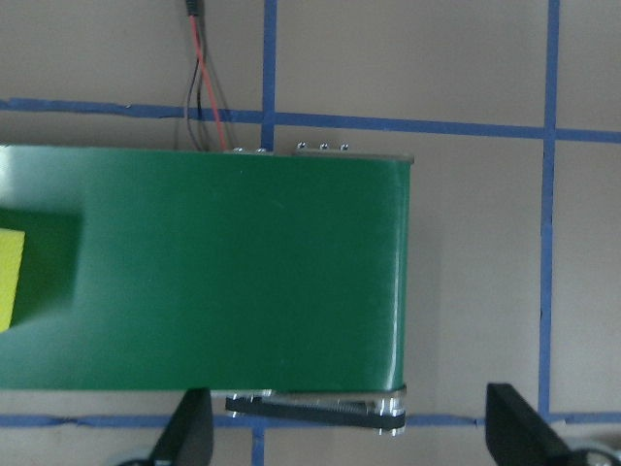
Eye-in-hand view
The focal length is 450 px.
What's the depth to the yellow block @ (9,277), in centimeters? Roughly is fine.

27 cm

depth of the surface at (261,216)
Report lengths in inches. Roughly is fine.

11 in

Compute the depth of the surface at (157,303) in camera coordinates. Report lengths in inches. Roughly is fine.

11 in

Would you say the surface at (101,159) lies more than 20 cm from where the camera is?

yes

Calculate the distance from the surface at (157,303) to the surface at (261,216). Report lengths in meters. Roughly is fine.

0.08 m

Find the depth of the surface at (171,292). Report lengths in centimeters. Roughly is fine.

28 cm

